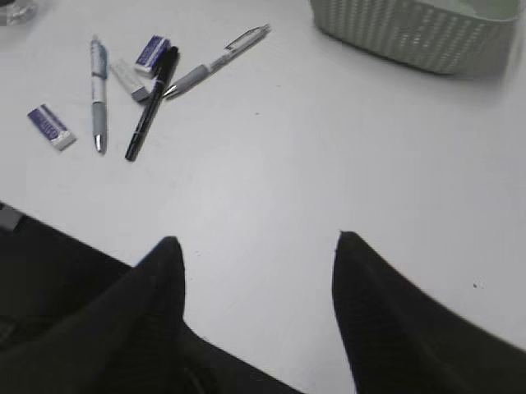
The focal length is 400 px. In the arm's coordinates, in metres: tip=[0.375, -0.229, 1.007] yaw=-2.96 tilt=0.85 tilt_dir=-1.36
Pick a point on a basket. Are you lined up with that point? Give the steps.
Basket: pixel (411, 33)
Spot straight below the gripper: (266, 328)
Error right in the picture ≈ 0.140 m
Error up in the picture ≈ 0.253 m
Picture right, in the arm's axes = (cos(yaw), sin(yaw)) = (cos(-2.96), sin(-2.96)) = (-0.984, -0.181)
Picture up, in the arm's axes = (-sin(yaw), cos(yaw)) = (0.181, -0.984)
Move = error right · picture right + error up · picture up = 0.140 · (-0.984, -0.181) + 0.253 · (0.181, -0.984) = (-0.092, -0.274) m
New position = tip + move = (0.375, -0.229) + (-0.092, -0.274) = (0.283, -0.503) m
Length of the move = √((-0.092)² + (-0.274)²) = 0.289 m
Lined up (within 0.02 m)? 0.289 ≥ 0.02, so no
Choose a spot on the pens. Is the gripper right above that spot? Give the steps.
Pens: pixel (149, 107)
Spot straight below the gripper: (266, 328)
Error right in the picture ≈ -0.109 m
Error up in the picture ≈ 0.204 m
Picture right, in the arm's axes = (cos(yaw), sin(yaw)) = (cos(-2.96), sin(-2.96)) = (-0.984, -0.181)
Picture up, in the arm's axes = (-sin(yaw), cos(yaw)) = (0.181, -0.984)
Move = error right · picture right + error up · picture up = -0.109 · (-0.984, -0.181) + 0.204 · (0.181, -0.984) = (0.144, -0.181) m
New position = tip + move = (0.375, -0.229) + (0.144, -0.181) = (0.519, -0.410) m
Length of the move = √(0.144² + (-0.181)²) = 0.231 m
Lined up (within 0.02 m)? 0.231 ≥ 0.02, so no
